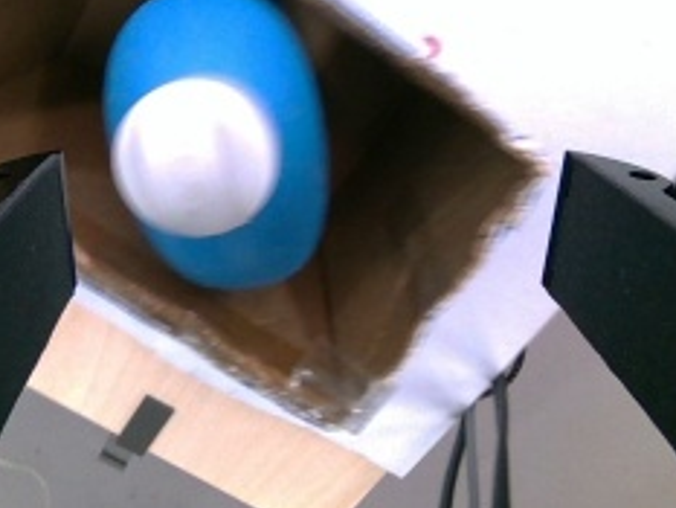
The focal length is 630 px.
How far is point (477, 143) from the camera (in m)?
0.197
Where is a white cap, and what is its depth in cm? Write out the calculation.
Position in the image: (198, 158)
Endpoints: (140, 214), (253, 102)
Apparent size = √((253 − 140)² + (214 − 102)²) = 159 px
True size ≈ 3.6 cm
Distance from the camera = focal length × true size ÷ apparent size = 630 × 3.6 ÷ 159 = 14.3 cm
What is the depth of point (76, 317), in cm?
37.4
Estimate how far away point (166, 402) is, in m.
0.392
